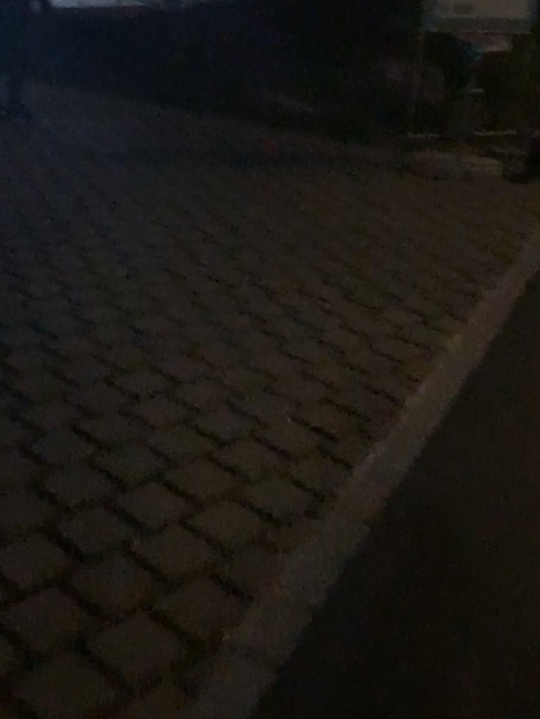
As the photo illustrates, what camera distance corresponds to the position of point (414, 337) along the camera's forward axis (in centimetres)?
385

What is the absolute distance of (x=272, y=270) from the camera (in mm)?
4465

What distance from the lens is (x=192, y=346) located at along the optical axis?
3611 millimetres

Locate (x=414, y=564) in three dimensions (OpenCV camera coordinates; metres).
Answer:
(0.36, 0.51, 2.44)

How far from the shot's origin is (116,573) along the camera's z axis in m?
2.32

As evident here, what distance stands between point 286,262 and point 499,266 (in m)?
1.09

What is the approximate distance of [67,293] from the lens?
4.03 m

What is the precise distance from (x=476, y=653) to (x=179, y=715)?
0.68 meters

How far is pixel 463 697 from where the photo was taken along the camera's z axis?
2019mm

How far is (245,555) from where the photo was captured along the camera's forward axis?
244 cm

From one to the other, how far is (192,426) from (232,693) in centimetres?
116

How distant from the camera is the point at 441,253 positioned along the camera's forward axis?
195 inches

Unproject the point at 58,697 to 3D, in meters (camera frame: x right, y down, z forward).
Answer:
(-0.43, 0.68, 1.92)

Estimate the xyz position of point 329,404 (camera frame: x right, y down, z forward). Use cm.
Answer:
(20, 15, 325)

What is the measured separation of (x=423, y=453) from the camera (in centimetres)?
301
